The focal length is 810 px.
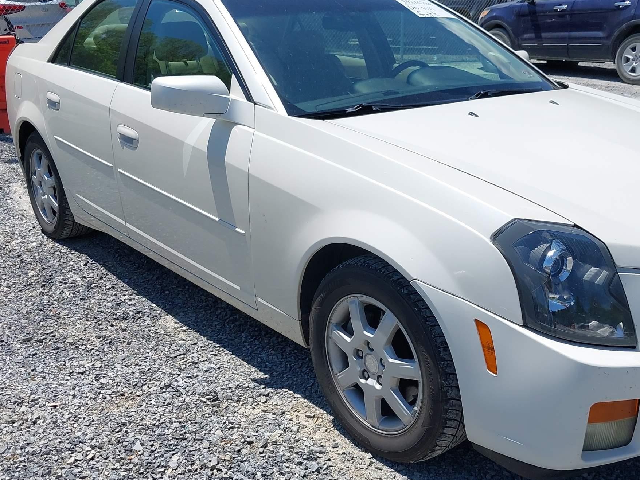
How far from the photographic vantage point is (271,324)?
3398 millimetres

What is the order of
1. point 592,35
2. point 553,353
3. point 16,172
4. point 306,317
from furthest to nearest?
point 592,35, point 16,172, point 306,317, point 553,353

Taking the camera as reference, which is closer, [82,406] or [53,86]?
[82,406]

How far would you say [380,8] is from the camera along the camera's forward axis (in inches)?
161

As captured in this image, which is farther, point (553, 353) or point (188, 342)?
point (188, 342)

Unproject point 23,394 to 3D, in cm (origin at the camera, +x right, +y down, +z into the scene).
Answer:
(-127, 66, 354)

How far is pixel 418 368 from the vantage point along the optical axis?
268 cm

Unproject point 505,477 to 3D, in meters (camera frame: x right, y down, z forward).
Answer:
(0.67, 0.85, 2.88)

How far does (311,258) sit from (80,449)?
1.14 meters

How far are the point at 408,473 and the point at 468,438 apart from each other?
1.28 feet

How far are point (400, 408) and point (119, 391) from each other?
136 cm

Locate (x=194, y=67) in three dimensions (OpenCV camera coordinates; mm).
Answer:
(-576, -791, 3780)

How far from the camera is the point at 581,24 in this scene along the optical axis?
12720 mm

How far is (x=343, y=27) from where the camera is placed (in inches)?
152

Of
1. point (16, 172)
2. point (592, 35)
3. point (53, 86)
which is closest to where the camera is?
point (53, 86)

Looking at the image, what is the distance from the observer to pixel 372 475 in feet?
9.48

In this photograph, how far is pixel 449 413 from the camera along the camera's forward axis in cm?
261

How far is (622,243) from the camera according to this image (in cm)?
239

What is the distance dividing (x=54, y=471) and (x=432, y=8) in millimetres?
2961

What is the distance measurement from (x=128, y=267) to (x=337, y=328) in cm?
236

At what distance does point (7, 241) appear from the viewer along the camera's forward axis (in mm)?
5516

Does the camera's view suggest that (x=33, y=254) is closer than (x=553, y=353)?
No

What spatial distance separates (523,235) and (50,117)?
10.9ft
